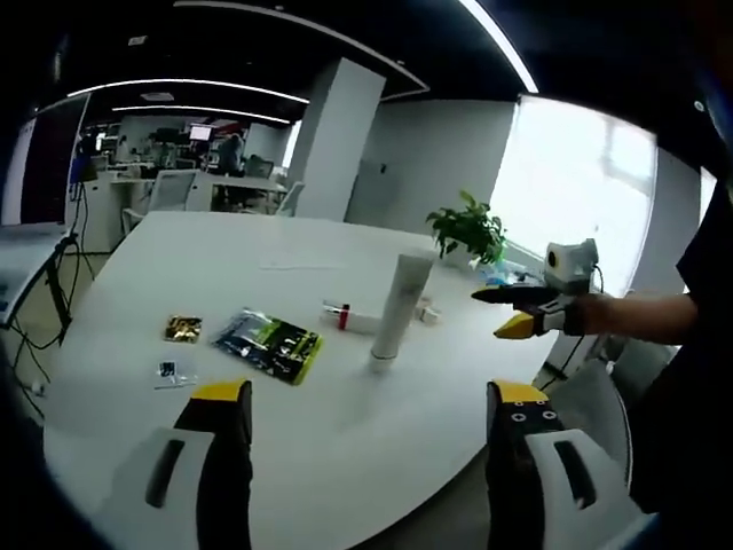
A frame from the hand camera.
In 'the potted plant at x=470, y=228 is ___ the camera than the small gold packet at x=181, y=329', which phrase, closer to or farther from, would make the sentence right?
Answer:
farther from
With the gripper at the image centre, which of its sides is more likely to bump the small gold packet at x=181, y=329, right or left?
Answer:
left
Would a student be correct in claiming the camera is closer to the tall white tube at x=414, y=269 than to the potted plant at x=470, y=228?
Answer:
yes
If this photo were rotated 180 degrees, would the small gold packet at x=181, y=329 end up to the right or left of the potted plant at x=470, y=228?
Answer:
right
